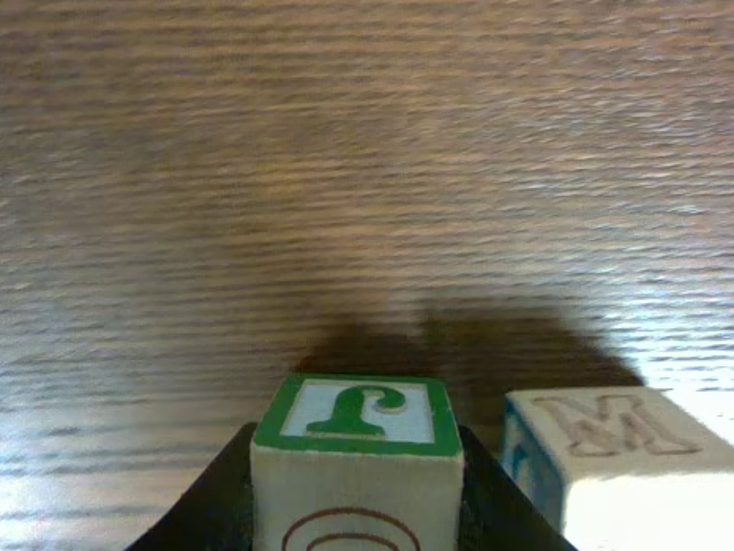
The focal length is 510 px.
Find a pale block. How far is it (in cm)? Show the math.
Location: (354, 446)
Edge pixels: (251, 462), (463, 462)
Apparent size = 463 - 251 = 212 px
Real size ~ 3.1 cm
Distance from the camera = focal length * real size / apparent size = 510 * 3.1 / 212 = 7.5 cm
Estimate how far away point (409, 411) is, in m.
0.09
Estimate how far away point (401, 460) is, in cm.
7.4
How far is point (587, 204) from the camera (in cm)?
9.7
